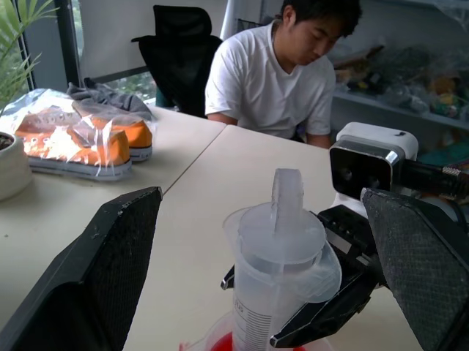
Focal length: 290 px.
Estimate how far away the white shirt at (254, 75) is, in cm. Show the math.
Actual size ≈ 44.3 cm
Edges: (212, 64), (332, 95)
Apparent size = √((332 - 212)² + (95 - 64)²) = 124 px
Distance = focal length · actual size / apparent size = 290 · 44.3 / 124 = 103.6 cm
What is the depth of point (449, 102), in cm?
141.5
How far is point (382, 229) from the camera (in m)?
0.089
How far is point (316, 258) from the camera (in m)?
0.120
